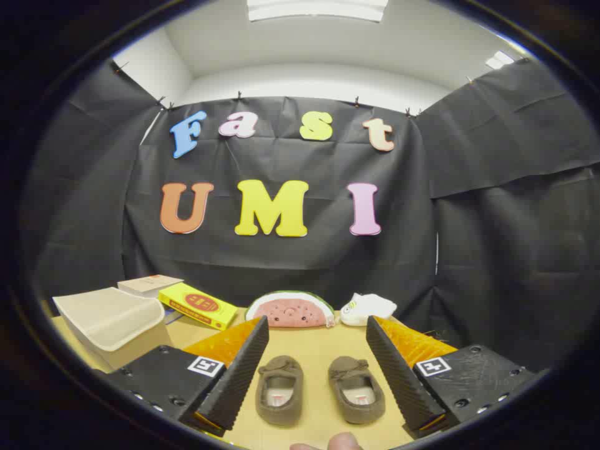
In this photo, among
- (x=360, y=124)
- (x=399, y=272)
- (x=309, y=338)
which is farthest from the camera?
(x=360, y=124)

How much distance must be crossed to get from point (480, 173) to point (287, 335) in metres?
1.06

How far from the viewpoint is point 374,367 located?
0.33 meters

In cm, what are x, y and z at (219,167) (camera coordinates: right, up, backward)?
(-45.5, 36.1, -102.0)

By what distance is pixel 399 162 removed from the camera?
1.00m

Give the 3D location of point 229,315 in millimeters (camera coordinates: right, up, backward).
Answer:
(-259, -357, -609)

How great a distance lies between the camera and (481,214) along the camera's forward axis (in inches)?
23.67

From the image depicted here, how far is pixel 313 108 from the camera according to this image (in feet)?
3.51

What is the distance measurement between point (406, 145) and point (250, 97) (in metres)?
1.09

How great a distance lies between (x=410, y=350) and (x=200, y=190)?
1150mm

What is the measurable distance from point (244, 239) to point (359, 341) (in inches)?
28.99

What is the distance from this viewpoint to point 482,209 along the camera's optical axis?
0.59 meters

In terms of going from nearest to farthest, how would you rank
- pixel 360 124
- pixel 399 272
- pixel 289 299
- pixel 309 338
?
pixel 309 338
pixel 289 299
pixel 399 272
pixel 360 124

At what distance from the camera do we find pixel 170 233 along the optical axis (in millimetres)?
958

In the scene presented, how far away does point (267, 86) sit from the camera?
109.2 cm

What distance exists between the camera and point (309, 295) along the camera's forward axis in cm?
65.7

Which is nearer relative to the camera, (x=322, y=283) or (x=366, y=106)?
(x=322, y=283)

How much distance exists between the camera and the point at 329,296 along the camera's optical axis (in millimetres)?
951

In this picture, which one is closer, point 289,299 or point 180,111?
point 289,299

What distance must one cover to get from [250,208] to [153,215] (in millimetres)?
631

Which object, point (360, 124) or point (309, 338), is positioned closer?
point (309, 338)

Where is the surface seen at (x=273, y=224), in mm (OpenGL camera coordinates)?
(-132, 6, -995)

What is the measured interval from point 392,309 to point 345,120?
1.19 meters
